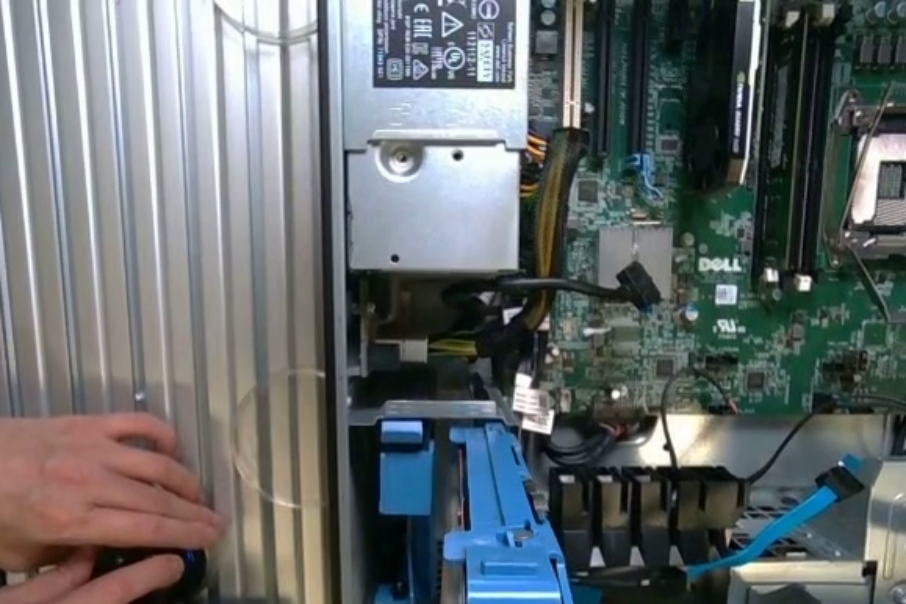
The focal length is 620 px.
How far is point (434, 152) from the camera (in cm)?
22.2
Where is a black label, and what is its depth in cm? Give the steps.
Position in the image: (431, 43)
Edges: (374, 44), (515, 44)
Apparent size = 515 - 374 = 141 px
True size ≈ 5.0 cm
Distance = focal length · true size / apparent size = 620 · 5.0 / 141 = 22.0 cm
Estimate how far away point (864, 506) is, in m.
0.32
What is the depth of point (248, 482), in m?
0.41
